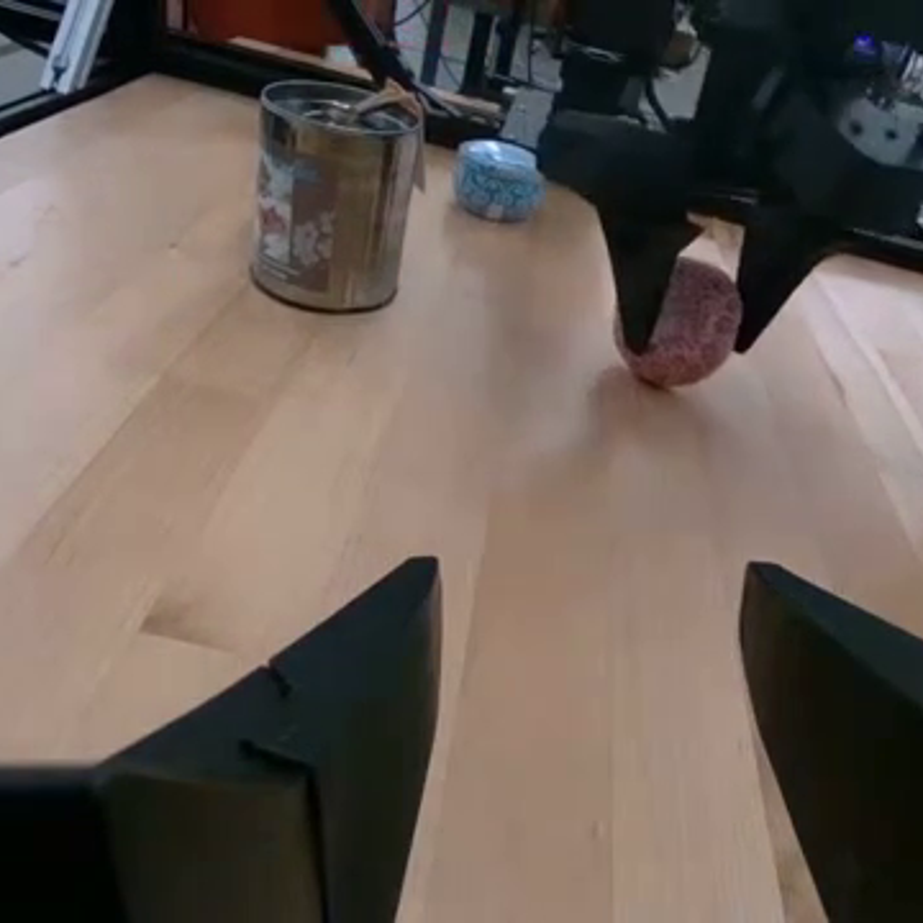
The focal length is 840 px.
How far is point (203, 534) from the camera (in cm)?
27.8
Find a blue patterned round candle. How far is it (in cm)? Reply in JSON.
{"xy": [501, 180], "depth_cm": 55.5}
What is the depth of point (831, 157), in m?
0.318
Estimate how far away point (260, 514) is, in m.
0.292
